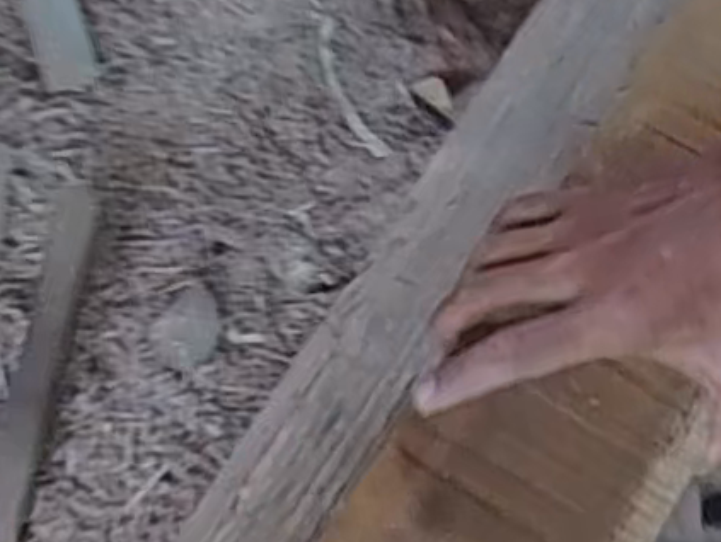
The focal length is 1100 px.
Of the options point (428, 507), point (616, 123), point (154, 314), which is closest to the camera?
point (428, 507)

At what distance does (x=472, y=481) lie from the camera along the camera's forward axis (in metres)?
0.471

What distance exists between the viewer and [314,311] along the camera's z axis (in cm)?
70.6

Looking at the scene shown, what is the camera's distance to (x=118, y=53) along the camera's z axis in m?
0.759

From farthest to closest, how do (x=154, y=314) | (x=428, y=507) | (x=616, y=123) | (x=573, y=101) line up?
(x=154, y=314)
(x=573, y=101)
(x=616, y=123)
(x=428, y=507)

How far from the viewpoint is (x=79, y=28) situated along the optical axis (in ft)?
2.477

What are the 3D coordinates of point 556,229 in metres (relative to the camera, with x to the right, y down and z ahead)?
(0.084, -0.018, 0.482)

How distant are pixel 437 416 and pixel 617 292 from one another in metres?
0.093

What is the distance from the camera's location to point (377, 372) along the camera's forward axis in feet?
1.807

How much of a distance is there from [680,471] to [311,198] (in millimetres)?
345

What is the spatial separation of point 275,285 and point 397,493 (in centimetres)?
26.9

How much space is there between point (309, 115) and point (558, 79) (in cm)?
20.9

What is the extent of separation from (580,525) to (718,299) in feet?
0.358

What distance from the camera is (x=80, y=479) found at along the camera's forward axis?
2.108 ft

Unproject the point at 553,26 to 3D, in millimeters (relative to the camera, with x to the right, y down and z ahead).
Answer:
(106, -136, 627)

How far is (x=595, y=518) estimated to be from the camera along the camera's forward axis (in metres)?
0.469

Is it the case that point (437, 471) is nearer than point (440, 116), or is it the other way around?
point (437, 471)

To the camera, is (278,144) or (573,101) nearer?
(573,101)

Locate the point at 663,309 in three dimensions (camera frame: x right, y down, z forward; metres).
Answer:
(0.120, 0.015, 0.448)

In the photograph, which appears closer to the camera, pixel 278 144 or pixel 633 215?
pixel 633 215

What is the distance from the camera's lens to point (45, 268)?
0.696 metres

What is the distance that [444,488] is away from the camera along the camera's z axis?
467 millimetres

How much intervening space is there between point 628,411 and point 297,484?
156 millimetres
